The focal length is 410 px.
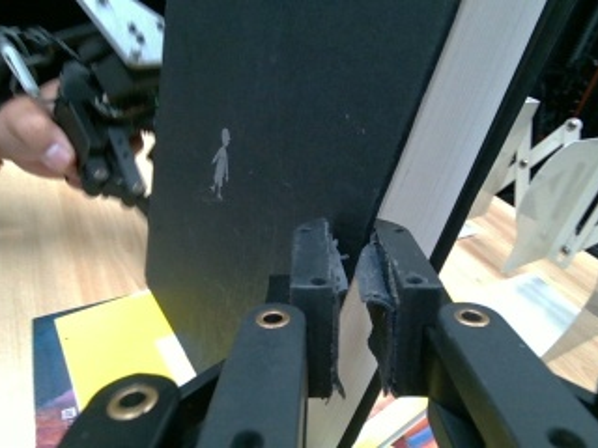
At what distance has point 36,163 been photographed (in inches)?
11.90

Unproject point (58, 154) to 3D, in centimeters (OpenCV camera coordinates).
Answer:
(-15.2, -4.4, 26.2)

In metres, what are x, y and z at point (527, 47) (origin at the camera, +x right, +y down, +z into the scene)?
(0.050, -0.038, 0.085)

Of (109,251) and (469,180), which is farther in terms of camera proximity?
(109,251)

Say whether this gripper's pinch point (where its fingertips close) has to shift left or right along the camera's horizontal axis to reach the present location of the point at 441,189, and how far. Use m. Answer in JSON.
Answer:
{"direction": "right", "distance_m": 0.022}

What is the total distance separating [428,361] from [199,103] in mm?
160

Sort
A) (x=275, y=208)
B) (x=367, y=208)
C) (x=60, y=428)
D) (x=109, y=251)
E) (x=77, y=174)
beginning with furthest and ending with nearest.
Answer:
1. (x=109, y=251)
2. (x=77, y=174)
3. (x=60, y=428)
4. (x=275, y=208)
5. (x=367, y=208)

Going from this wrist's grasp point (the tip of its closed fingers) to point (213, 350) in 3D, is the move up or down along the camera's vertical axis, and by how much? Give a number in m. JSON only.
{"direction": "down", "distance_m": 0.056}

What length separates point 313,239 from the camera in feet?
0.301

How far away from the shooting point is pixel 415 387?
7.7 cm

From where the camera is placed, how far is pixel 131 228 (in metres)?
0.386

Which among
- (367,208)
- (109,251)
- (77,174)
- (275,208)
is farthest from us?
(109,251)

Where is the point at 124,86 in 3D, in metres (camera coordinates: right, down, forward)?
(-0.106, -0.083, 0.249)

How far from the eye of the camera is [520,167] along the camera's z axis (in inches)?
16.61

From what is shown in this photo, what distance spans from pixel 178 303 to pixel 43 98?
0.176 meters

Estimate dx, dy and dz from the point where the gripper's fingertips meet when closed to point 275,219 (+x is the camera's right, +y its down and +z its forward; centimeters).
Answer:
(-2.2, -0.8, 3.4)

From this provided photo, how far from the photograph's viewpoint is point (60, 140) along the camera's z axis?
0.264 m

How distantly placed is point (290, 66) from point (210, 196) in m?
0.086

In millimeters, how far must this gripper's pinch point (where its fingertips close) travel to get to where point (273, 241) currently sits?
44

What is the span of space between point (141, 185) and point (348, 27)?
0.205 meters

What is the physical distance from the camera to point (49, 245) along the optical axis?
0.352 meters

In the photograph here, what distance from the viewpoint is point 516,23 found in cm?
8.2

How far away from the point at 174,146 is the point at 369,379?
0.508 feet

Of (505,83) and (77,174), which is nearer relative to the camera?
(505,83)

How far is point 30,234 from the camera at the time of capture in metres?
0.361

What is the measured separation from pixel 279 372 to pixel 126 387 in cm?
2.2
